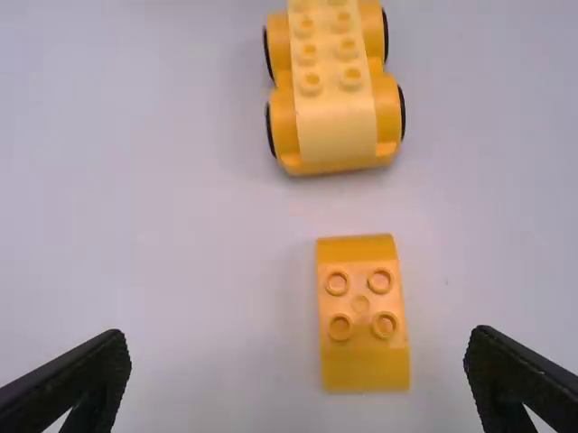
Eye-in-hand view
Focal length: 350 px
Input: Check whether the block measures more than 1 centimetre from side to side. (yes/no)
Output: Yes
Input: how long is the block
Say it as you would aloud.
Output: Six centimetres
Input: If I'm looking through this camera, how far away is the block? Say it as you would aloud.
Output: Twelve centimetres
